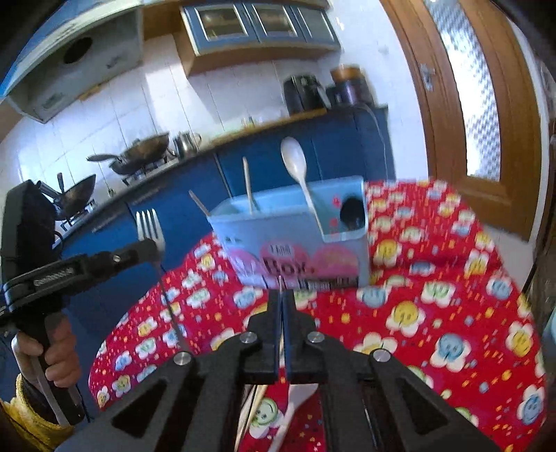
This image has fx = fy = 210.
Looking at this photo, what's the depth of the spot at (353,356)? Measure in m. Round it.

Roughly 0.07 m

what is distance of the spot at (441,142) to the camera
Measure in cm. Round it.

Roughly 96 cm

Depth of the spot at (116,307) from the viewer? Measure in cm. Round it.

Roughly 67 cm

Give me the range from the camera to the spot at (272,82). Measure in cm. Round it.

Roughly 120 cm

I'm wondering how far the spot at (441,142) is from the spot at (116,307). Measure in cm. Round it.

Roughly 197 cm

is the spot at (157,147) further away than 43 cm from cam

Yep

